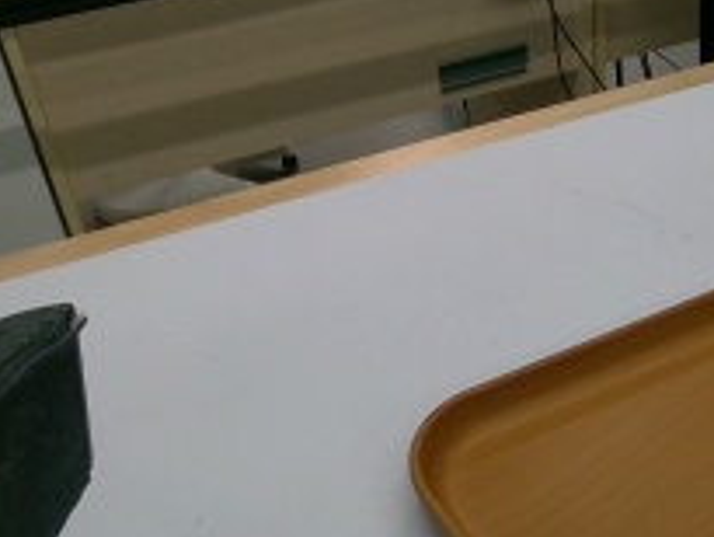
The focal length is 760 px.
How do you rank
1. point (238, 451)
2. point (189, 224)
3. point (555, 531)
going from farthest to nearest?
point (189, 224)
point (238, 451)
point (555, 531)

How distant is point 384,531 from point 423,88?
1418mm

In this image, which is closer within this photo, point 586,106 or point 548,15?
point 586,106

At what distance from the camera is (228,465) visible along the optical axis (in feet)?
0.79

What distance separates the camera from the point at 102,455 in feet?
0.84

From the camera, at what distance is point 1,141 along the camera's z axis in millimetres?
1259

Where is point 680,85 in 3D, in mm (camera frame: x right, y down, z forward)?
(249, -140, 586)

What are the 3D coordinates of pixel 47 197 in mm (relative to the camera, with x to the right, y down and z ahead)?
(-543, -125, 1317)

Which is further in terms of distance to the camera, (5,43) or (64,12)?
(5,43)

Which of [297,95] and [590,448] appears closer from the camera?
[590,448]

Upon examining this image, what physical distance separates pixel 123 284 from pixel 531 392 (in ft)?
0.72

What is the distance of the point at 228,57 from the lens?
1382 mm

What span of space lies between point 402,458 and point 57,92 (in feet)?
4.08

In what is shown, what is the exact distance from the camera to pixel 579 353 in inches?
9.66

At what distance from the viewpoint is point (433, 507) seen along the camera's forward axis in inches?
7.60

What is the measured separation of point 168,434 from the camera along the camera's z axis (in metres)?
0.26

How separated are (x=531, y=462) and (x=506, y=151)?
27.7 cm

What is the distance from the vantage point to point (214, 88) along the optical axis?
55.03 inches

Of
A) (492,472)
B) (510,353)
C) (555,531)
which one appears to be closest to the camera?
(555,531)

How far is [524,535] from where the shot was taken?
19.5 cm

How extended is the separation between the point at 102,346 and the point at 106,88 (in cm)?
111.6

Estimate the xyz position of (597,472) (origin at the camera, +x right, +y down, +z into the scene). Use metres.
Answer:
(0.067, 0.057, 0.211)

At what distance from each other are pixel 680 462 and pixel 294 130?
1.34 metres
